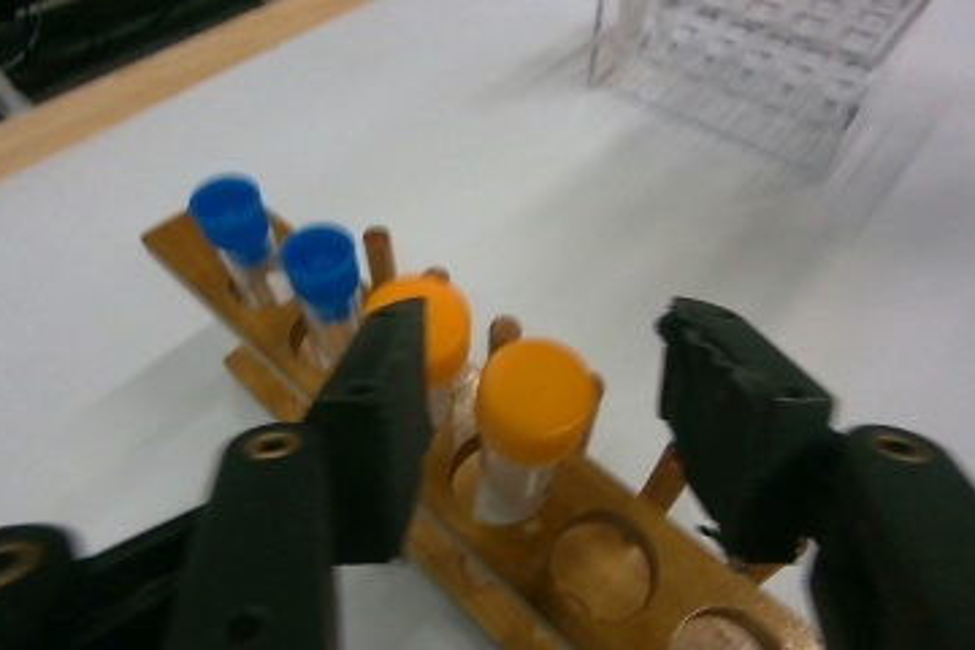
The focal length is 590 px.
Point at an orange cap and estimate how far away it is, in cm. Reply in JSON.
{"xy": [534, 388], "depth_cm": 10.3}
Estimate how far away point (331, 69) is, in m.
0.40
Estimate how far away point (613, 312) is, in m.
0.27
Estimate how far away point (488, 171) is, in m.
0.33
